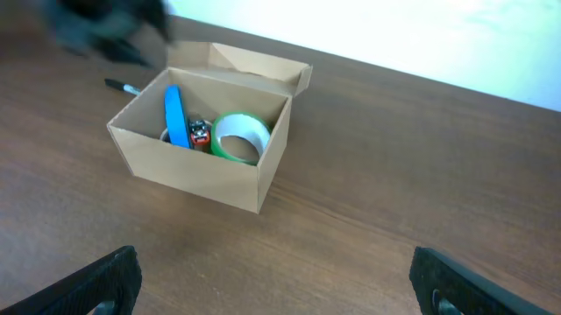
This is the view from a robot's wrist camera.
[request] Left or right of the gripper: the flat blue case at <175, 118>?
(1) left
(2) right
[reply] 1
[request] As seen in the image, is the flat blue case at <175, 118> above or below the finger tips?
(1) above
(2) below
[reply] 1
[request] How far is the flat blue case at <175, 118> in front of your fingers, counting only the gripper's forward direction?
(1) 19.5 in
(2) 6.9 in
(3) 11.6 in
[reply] 3
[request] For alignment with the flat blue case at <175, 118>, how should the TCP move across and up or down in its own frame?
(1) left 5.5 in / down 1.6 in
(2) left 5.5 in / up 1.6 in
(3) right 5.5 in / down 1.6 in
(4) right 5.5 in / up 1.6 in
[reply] 1
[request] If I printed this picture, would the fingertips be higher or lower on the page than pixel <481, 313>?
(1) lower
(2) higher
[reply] 2
